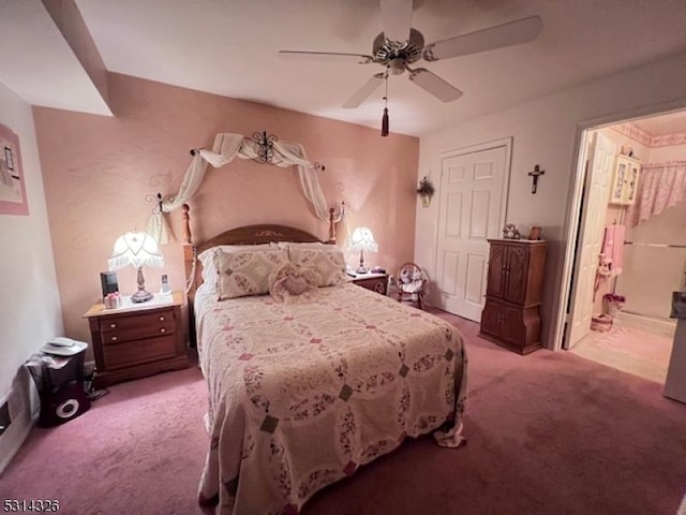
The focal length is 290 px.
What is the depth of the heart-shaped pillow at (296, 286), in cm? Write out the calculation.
Opposite edges: (282, 284), (309, 284)
Physical size ≈ 23.3 cm
Apparent size = 309 - 282 = 27 px
Depth = focal length · physical size / apparent size = 290 · 23.3 / 27 = 250.3 cm
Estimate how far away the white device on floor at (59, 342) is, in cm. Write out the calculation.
Opposite edges: (47, 342), (75, 342)
Physical size ≈ 21.7 cm
Apparent size = 75 - 47 = 28 px
Depth = focal length · physical size / apparent size = 290 · 21.7 / 28 = 224.8 cm
